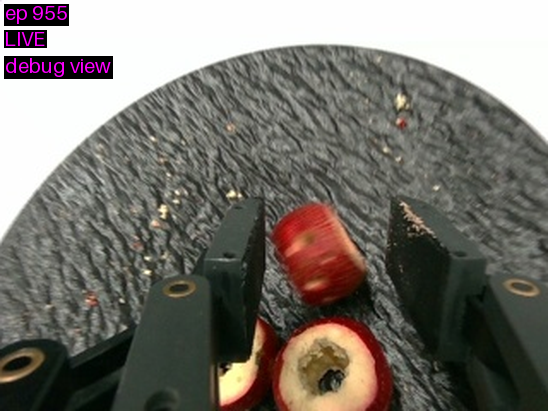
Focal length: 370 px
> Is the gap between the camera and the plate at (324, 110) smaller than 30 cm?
Yes.
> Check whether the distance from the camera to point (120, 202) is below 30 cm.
Yes.
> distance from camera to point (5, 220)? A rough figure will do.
20 cm.
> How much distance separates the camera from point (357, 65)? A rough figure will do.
15 cm.
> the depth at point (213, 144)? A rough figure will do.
17 cm.
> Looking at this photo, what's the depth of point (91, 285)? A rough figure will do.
15 cm.
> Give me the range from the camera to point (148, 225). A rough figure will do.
16 cm.
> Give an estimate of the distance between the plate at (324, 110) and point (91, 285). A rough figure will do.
11 cm.
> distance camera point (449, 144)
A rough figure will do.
12 cm.
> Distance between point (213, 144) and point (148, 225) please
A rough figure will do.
4 cm.
